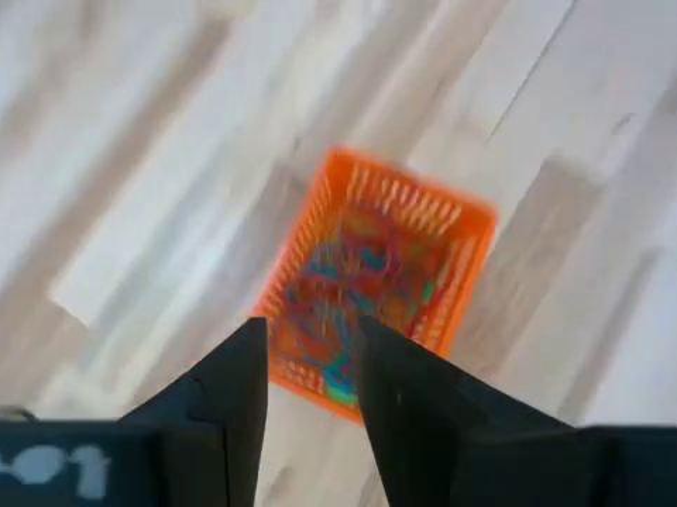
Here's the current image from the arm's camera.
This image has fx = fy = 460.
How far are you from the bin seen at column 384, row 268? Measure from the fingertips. 20.6cm
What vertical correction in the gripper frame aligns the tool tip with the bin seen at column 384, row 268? down 5.5cm
